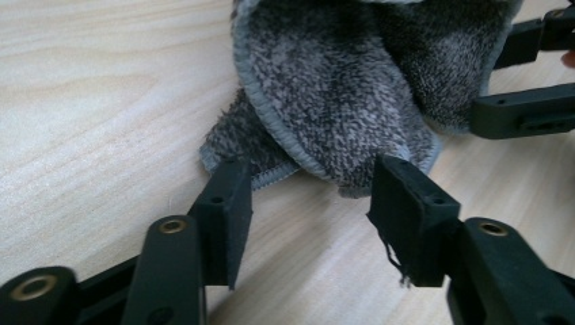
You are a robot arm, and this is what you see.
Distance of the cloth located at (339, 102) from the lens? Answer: 101 millimeters
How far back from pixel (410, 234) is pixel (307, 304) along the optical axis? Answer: 32 millimeters
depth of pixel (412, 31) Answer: 140 millimeters
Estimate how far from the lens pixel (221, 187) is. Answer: 75 millimeters
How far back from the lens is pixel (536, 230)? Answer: 164 millimeters
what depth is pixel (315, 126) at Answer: 99 millimeters
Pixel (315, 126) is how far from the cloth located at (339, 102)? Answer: 12 millimeters
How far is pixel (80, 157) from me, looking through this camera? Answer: 101 millimeters
